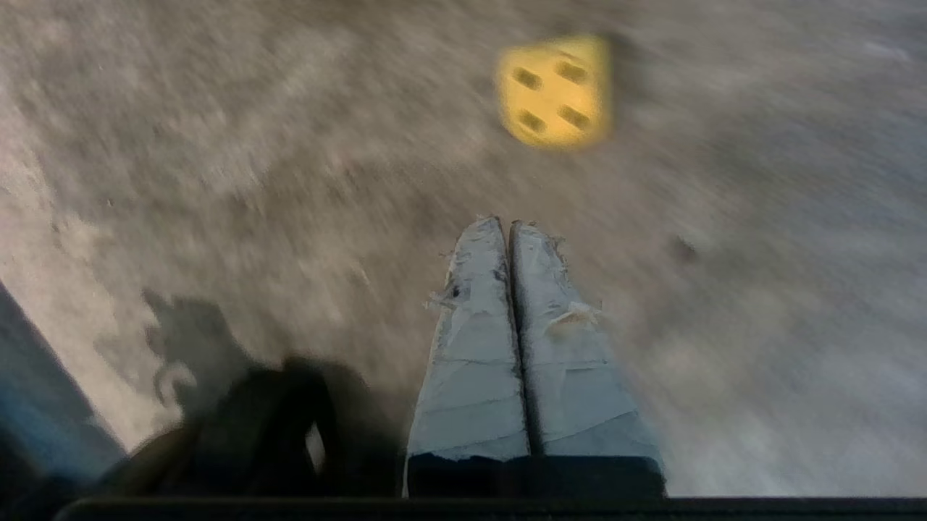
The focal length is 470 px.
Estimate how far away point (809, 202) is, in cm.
27.8
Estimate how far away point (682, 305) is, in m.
0.333
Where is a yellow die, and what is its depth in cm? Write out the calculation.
Position in the image: (552, 71)
Edge pixels: (500, 95), (608, 89)
Apparent span = √((608 − 500)² + (95 − 89)²) = 108 px
True span ≈ 5.6 cm
Depth = focal length × true span ÷ apparent span = 470 × 5.6 ÷ 108 = 24.4 cm
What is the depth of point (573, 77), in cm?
23.4
